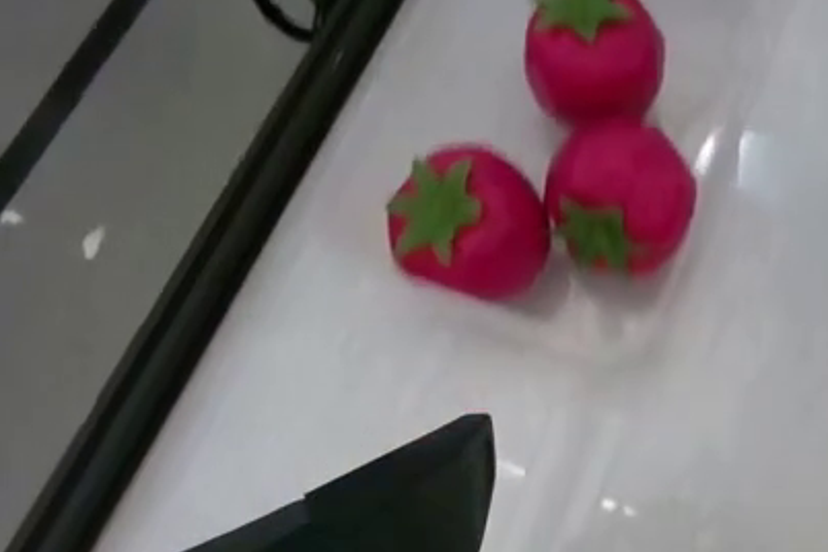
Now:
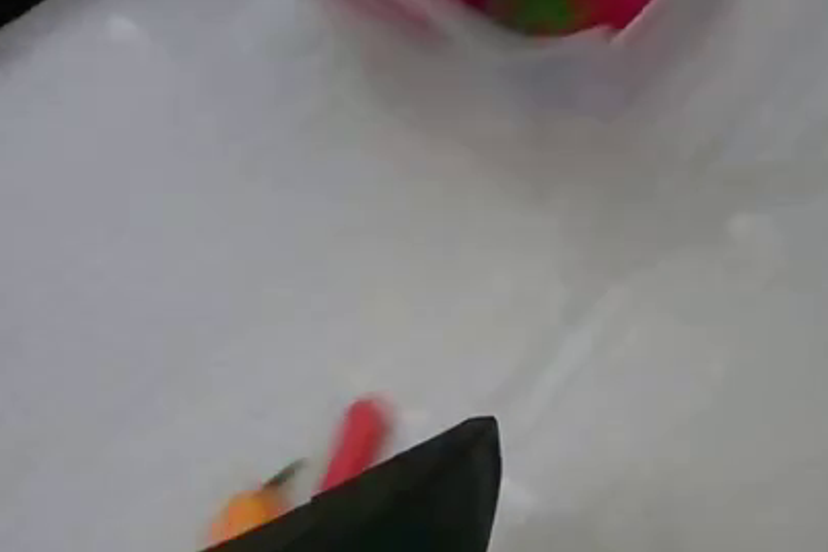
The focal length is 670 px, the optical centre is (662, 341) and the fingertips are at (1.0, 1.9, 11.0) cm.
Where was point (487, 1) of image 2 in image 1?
[548, 252]
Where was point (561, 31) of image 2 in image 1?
[617, 264]
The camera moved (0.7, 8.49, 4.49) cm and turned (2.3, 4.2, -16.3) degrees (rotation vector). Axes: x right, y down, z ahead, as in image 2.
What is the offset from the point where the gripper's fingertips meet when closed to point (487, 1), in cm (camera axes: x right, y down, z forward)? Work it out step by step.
In image 1: (548, 252)
Lens distortion: small
Corrected for the turn = (548, 252) rotated by (-2.3, -4.2, 16.3) degrees = (524, 242)
Shift in y = 242 - 1 = 241 px
Pixels from centre = 242 - 341 = -99 px
Depth = (focal length × move down - pixels from centre × move ahead) / shift = (670 × 8.49 - (-99) × 4.49) / 241 = (5688.3 - (-444.51)) / 241 = 6132.81 / 241 = 25.4 cm
Right of the camera ≈ -6.7 cm
Down from the camera ≈ -13.0 cm
From the fingertips = (right, down, depth) - fingertips = (-6.7, -13.0, 25.4) - (1.0, 1.9, 11.0) = (-7.7, -14.9, 14.4) cm
Between the fingers? no
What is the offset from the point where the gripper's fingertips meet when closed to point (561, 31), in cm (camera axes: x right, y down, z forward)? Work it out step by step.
In image 1: (617, 264)
Lens distortion: small
Corrected for the turn = (617, 264) rotated by (-2.3, -4.2, 16.3) degrees = (588, 274)
Shift in y = 274 - 31 = 243 px
Pixels from centre = 274 - 341 = -67 px
Depth = (focal length × move down - pixels from centre × move ahead) / shift = (670 × 8.49 - (-67) × 4.49) / 243 = (5688.3 - (-300.83)) / 243 = 5989.13 / 243 = 24.6 cm
Right of the camera = (x - centre x) × depth / focal length = (561 - 662) × 24.6 / 670 = -3.7 cm
Down from the camera = (y - centre y) × depth / focal length = (31 - 341) × 24.6 / 670 = -11.4 cm
From the fingertips = (right, down, depth) - fingertips = (-3.7, -11.4, 24.6) - (1.0, 1.9, 11.0) = (-4.7, -13.3, 13.6) cm
Between the fingers? no
